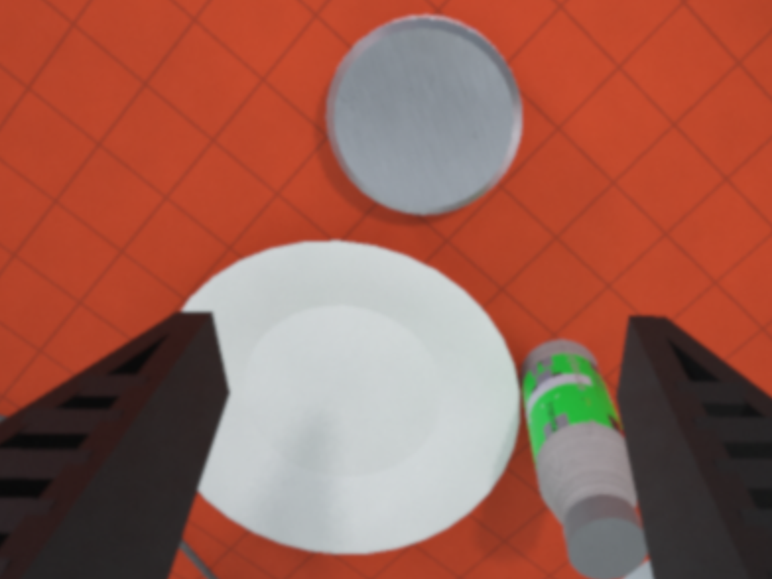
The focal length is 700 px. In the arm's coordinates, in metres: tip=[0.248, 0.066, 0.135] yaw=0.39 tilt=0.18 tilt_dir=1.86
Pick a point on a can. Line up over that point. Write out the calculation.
Can: at (424, 115)
Spot straight below the gripper: (441, 106)
Gap right in the image ≈ -0.008 m
Gap up in the image ≈ -0.003 m
Image right, in the arm's axes = (cos(yaw), sin(yaw)) = (cos(0.39), sin(0.39)) = (0.925, 0.380)
Image up, in the arm's axes = (-sin(yaw), cos(yaw)) = (-0.380, 0.925)
Move = gap right * image right + gap up * image up = -0.008 * (0.925, 0.380) + (-0.003) * (-0.380, 0.925) = (-0.006, -0.006) m
New position = tip + move = (0.248, 0.066) + (-0.006, -0.006) = (0.242, 0.060) m
Distance to move = sqrt((-0.006)^2 + (-0.006)^2) = 0.008 m
Lined up to begin with (within 0.02 m)? 0.008 < 0.02, so yes
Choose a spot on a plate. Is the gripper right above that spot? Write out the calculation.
Plate: at (353, 398)
Spot straight below the gripper: (441, 106)
Gap right in the image ≈ -0.050 m
Gap up in the image ≈ -0.163 m
Image right, in the arm's axes = (cos(yaw), sin(yaw)) = (cos(0.39), sin(0.39)) = (0.925, 0.380)
Image up, in the arm's axes = (-sin(yaw), cos(yaw)) = (-0.380, 0.925)
Move = gap right * image right + gap up * image up = -0.050 * (0.925, 0.380) + (-0.163) * (-0.380, 0.925) = (0.016, -0.170) m
New position = tip + move = (0.248, 0.066) + (0.016, -0.170) = (0.264, -0.104) m
Distance to move = sqrt(0.016^2 + (-0.170)^2) = 0.171 m
Lined up (within 0.02 m)? 0.171 >= 0.02, so no
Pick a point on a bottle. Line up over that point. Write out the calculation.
Bottle: at (581, 459)
Spot straight below the gripper: (441, 106)
Gap right in the image ≈ 0.058 m
Gap up in the image ≈ -0.133 m
Image right, in the arm's axes = (cos(yaw), sin(yaw)) = (cos(0.39), sin(0.39)) = (0.925, 0.380)
Image up, in the arm's axes = (-sin(yaw), cos(yaw)) = (-0.380, 0.925)
Move = gap right * image right + gap up * image up = 0.058 * (0.925, 0.380) + (-0.133) * (-0.380, 0.925) = (0.104, -0.101) m
New position = tip + move = (0.248, 0.066) + (0.104, -0.101) = (0.352, -0.035) m
Distance to move = sqrt(0.104^2 + (-0.101)^2) = 0.145 m
Lined up to begin with (within 0.02 m)? 0.145 >= 0.02, so no
